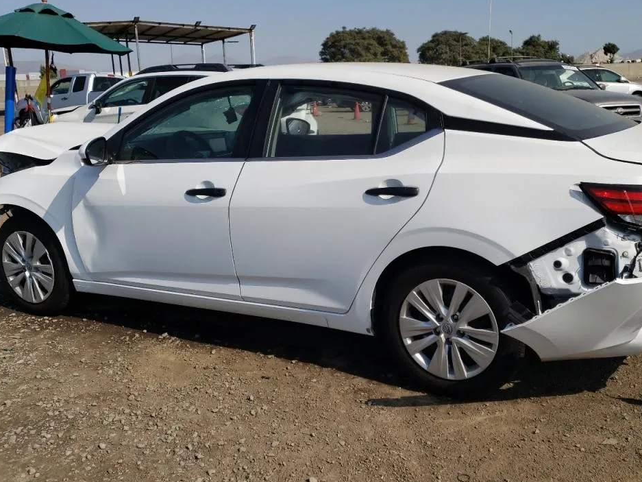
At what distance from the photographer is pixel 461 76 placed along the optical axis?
4297 millimetres

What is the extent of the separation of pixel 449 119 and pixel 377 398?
152 centimetres

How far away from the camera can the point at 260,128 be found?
174 inches

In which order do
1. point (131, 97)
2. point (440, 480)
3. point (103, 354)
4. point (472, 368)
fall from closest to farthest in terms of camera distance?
1. point (440, 480)
2. point (472, 368)
3. point (103, 354)
4. point (131, 97)

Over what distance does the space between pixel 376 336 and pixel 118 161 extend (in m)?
2.05

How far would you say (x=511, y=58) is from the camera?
1705 centimetres

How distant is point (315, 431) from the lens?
3742 millimetres

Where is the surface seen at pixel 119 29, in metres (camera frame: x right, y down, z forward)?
(-6.68, -7.02, 25.73)

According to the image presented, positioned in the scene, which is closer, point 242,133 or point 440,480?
point 440,480

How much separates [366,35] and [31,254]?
64.9 meters

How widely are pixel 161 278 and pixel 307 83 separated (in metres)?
1.53

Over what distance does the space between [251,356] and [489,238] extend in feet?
5.98

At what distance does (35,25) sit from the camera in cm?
1042

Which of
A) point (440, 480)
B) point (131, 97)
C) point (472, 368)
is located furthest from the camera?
point (131, 97)

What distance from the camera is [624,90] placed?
21071 mm

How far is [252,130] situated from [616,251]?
7.08ft

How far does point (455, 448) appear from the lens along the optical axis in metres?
3.51

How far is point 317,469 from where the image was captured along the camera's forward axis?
3402 millimetres

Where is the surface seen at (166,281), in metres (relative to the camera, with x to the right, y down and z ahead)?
(-0.96, 0.25, 4.81)

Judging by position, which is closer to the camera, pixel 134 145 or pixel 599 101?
pixel 134 145

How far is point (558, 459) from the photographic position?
3.37 m

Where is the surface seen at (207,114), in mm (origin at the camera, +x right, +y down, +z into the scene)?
(-698, -781, 4760)
